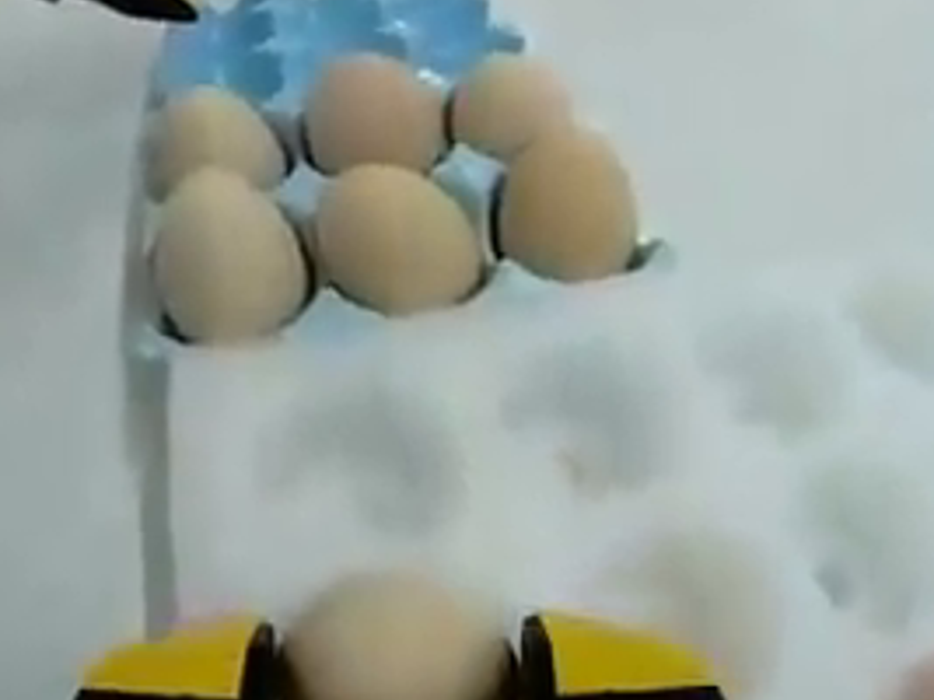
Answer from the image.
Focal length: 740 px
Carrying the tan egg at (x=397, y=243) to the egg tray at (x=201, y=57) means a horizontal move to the left in the frame.
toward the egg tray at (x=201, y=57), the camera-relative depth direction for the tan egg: farther
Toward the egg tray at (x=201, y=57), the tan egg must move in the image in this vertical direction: up.
